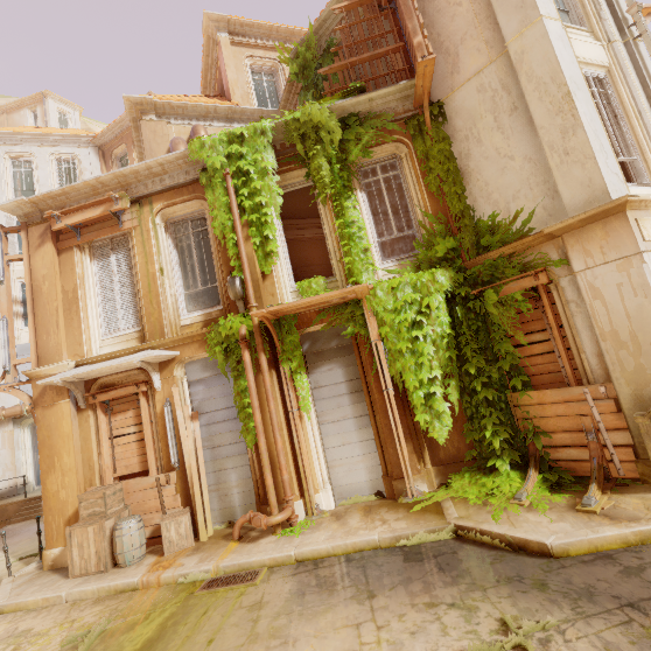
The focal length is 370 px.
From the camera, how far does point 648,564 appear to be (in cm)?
450

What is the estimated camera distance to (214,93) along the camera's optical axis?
54.3ft

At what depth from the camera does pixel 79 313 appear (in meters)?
9.83

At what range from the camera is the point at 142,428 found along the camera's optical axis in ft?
30.7

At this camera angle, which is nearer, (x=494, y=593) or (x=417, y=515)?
(x=494, y=593)

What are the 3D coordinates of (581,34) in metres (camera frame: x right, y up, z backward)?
(5.53, 6.29, -7.61)

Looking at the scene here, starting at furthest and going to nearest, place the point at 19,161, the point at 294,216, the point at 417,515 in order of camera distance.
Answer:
the point at 19,161
the point at 294,216
the point at 417,515

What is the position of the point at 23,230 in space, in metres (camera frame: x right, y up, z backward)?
(-8.16, 2.60, -10.18)

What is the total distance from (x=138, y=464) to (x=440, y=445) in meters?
7.15

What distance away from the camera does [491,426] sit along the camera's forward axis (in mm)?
7572

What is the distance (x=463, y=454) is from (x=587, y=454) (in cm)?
232

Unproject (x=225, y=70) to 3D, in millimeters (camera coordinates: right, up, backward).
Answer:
(-3740, 9601, -13638)

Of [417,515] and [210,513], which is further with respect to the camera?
[210,513]

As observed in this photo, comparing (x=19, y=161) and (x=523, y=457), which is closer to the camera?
(x=523, y=457)

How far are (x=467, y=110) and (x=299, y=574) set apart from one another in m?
9.66

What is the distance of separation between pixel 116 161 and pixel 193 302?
19.4 m

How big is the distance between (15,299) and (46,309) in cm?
1484

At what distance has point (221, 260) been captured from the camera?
366 inches

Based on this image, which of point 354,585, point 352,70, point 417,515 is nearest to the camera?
point 354,585

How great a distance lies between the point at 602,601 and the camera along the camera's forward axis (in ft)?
13.5

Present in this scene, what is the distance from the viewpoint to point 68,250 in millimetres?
10083

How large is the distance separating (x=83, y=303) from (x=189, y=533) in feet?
20.6

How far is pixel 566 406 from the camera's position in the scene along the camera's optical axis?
22.6 feet
